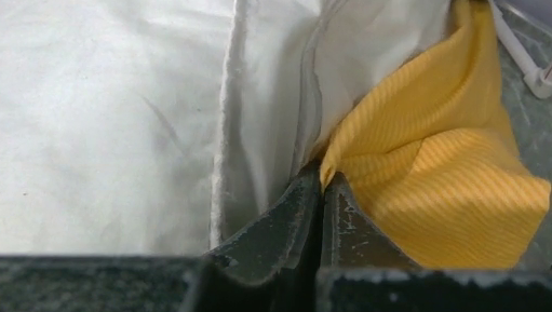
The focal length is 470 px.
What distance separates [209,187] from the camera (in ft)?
0.40

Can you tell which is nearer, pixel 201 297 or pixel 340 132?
pixel 201 297

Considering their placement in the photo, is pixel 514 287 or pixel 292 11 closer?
pixel 514 287

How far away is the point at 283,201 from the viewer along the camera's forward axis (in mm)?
114

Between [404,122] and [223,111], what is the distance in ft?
0.21

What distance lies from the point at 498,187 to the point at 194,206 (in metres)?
0.09

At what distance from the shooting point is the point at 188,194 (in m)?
0.12

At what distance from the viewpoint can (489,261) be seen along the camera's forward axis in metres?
0.14

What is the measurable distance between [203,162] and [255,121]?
1.7 cm

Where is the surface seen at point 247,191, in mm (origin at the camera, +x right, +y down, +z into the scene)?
(-7, 9, 126)

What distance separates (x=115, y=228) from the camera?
0.12m

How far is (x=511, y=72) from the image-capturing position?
734mm

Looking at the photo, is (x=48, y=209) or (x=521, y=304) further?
(x=48, y=209)

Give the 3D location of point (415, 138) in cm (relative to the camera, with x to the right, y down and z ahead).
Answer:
(4.8, -0.6, 15.5)

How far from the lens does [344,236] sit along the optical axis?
9.0 cm

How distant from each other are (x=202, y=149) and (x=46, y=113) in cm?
4.0

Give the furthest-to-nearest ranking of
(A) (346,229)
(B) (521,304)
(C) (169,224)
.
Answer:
(C) (169,224) → (A) (346,229) → (B) (521,304)

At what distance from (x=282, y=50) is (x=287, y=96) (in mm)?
13

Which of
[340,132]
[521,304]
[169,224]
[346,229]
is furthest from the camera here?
[340,132]

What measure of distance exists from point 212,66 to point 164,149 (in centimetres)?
2.4

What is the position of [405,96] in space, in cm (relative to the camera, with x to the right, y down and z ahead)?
(4.2, -1.9, 14.7)

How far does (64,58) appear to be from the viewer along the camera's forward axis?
0.427 ft

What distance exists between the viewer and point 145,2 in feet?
0.43
